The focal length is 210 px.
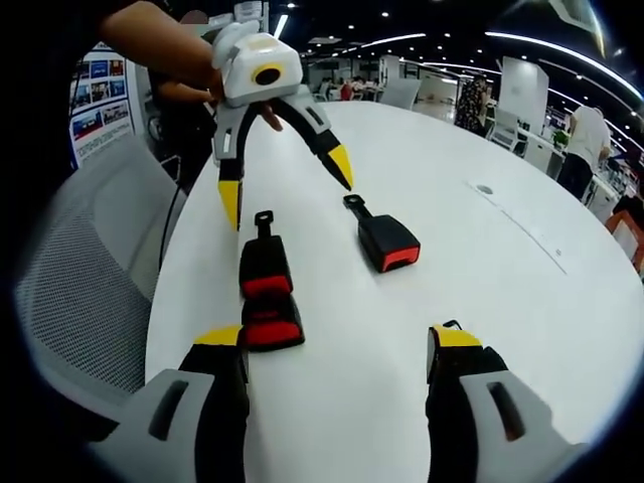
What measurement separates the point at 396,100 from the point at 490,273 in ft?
5.350

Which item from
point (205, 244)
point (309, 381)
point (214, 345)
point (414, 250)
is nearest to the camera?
point (214, 345)

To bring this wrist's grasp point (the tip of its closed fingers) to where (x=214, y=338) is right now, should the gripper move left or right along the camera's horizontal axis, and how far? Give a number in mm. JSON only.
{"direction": "left", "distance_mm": 57}

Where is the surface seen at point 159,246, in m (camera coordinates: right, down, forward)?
(-0.336, 0.022, 0.324)

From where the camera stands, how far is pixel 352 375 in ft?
0.466

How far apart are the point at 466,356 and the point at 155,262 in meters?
0.468

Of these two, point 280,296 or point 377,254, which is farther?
point 377,254

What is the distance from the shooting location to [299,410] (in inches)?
4.73

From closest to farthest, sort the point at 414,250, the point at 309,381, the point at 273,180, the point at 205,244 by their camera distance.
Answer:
the point at 309,381, the point at 414,250, the point at 205,244, the point at 273,180

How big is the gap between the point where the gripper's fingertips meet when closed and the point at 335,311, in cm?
6.5

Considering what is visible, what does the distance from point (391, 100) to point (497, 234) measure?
1615 millimetres

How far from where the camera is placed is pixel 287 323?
0.500 ft

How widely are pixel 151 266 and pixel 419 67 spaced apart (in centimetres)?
706.8

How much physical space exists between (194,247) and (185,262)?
0.098 feet

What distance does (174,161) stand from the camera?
1080mm

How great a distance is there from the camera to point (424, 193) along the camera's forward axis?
13.63 inches

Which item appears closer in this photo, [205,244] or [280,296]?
[280,296]

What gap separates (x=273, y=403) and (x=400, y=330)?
0.127 m

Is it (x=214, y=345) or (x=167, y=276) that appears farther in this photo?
(x=167, y=276)

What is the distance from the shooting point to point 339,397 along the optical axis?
0.420ft

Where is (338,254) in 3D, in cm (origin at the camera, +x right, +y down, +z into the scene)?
(1.2, 2.2, 24.6)

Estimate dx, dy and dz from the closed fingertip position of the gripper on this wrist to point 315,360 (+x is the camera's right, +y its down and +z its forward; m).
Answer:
(-0.015, 0.042, 0.028)

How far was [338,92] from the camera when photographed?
13.842 ft

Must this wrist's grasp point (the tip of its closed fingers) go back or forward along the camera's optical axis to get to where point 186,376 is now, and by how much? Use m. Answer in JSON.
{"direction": "back", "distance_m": 0.074}

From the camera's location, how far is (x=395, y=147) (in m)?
0.542

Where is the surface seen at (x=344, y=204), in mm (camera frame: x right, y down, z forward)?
(25, -46, 323)

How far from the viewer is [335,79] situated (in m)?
4.779
